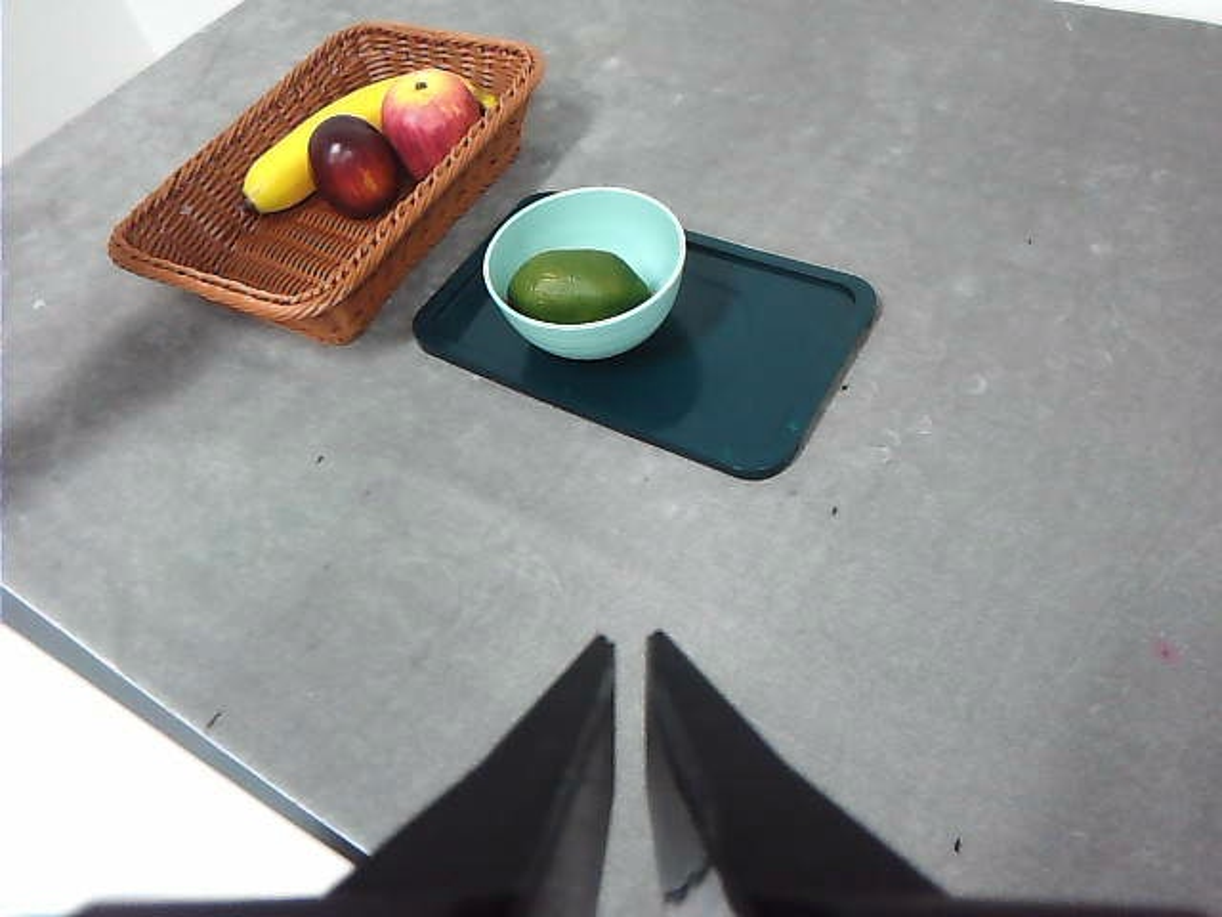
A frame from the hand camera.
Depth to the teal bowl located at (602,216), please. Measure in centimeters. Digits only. 53.7
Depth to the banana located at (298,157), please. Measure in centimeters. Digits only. 60.9
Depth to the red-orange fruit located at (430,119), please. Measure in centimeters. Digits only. 59.0
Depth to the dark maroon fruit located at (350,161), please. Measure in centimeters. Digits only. 58.6
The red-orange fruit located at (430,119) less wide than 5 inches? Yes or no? Yes.
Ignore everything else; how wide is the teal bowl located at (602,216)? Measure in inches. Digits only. 4.6
